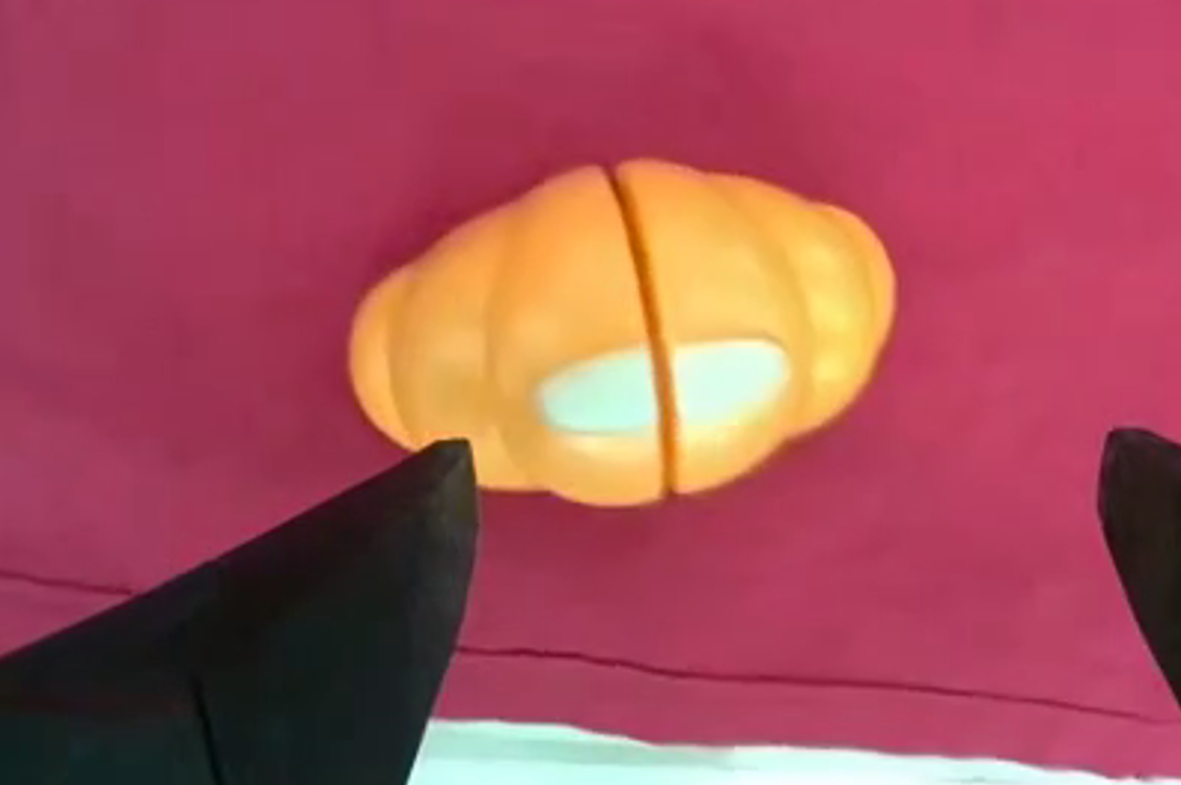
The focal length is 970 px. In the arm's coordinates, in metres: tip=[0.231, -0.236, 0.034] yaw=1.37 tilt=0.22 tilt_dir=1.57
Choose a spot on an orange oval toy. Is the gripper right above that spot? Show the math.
Orange oval toy: pixel (626, 331)
Where the gripper would land: (757, 432)
Gap right in the image ≈ -0.016 m
Gap up in the image ≈ 0.015 m
Image right, in the arm's axes = (cos(yaw), sin(yaw)) = (cos(1.37), sin(1.37)) = (0.199, 0.980)
Image up, in the arm's axes = (-sin(yaw), cos(yaw)) = (-0.980, 0.199)
Move = gap right × image right + gap up × image up = -0.016 × (0.199, 0.980) + 0.015 × (-0.980, 0.199) = (-0.018, -0.013) m
Target = tip + move = (0.231, -0.236) + (-0.018, -0.013) = (0.213, -0.249) m
Distance to move = √((-0.018)² + (-0.013)²) = 0.022 m
Lined up (within 0.02 m)? 0.022 ≥ 0.02, so no
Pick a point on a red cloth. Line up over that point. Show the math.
Red cloth: pixel (1164, 34)
Where the gripper would land: (757, 432)
Gap right in the image ≈ 0.076 m
Gap up in the image ≈ 0.047 m
Image right, in the arm's axes = (cos(yaw), sin(yaw)) = (cos(1.37), sin(1.37)) = (0.199, 0.980)
Image up, in the arm's axes = (-sin(yaw), cos(yaw)) = (-0.980, 0.199)
Move = gap right × image right + gap up × image up = 0.076 × (0.199, 0.980) + 0.047 × (-0.980, 0.199) = (-0.031, 0.084) m
Target = tip + move = (0.231, -0.236) + (-0.031, 0.084) = (0.200, -0.152) m
Distance to move = √((-0.031)² + 0.084²) = 0.090 m
Lined up already (within 0.02 m)? 0.090 ≥ 0.02, so no
